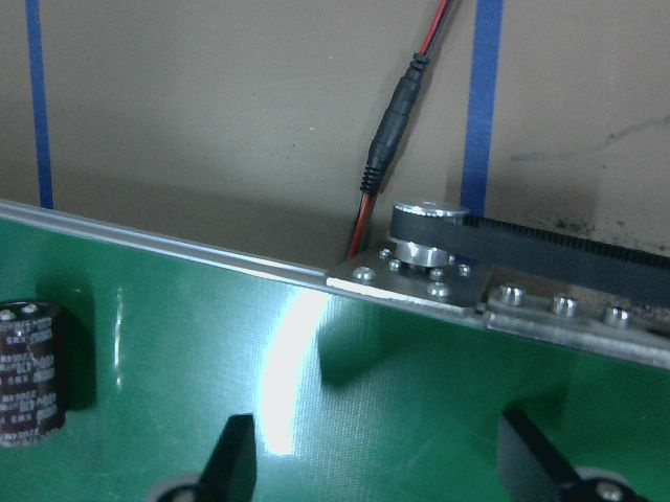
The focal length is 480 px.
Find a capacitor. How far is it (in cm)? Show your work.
Position in the image: (30, 372)
Endpoints: (33, 300), (33, 443)
Span in pixels = 443 − 300 = 143 px
True span ≈ 5.7 cm
Distance = focal length × true span / span in pixels = 480 × 5.7 / 143 = 19.1 cm
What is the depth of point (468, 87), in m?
0.195
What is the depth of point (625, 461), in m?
0.133
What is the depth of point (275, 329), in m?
0.165
